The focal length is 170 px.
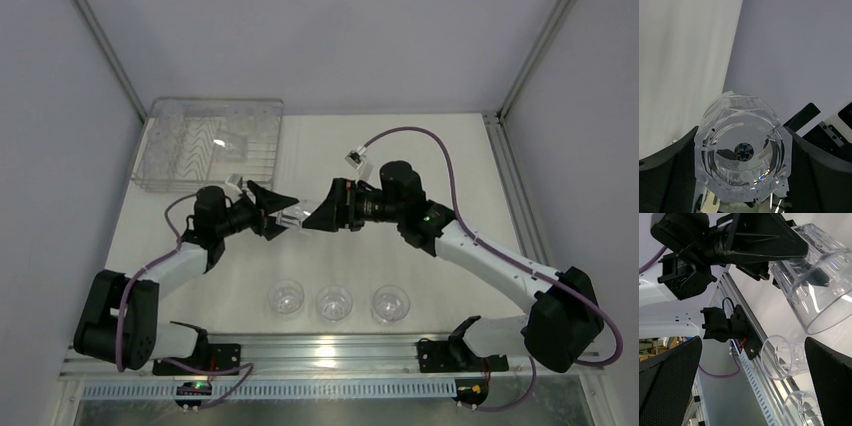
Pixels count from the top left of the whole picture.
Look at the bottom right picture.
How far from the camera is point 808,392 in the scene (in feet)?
1.143

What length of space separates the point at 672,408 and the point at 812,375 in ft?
0.314

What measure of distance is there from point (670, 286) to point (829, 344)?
312 mm

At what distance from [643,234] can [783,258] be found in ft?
1.876

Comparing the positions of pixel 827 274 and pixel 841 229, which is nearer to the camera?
pixel 827 274

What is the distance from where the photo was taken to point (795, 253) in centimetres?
15.5

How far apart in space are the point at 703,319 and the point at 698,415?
0.557 meters

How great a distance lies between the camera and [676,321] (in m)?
0.435

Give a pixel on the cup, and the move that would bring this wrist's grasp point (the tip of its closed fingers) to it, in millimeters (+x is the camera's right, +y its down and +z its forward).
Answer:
[830,284], offset (62, -46, -14)

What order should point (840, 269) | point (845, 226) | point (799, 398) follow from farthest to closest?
point (799, 398) → point (845, 226) → point (840, 269)

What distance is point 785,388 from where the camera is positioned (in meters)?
0.402

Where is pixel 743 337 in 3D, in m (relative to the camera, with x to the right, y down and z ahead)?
(-0.007, 0.057, 0.540)

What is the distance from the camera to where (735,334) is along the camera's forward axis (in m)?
0.519

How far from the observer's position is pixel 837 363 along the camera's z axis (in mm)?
87

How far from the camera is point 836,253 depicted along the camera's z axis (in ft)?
0.460

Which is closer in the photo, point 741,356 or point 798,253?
point 798,253

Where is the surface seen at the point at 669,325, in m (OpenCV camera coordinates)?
(-0.182, 0.016, 0.427)

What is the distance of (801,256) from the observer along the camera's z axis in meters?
0.151
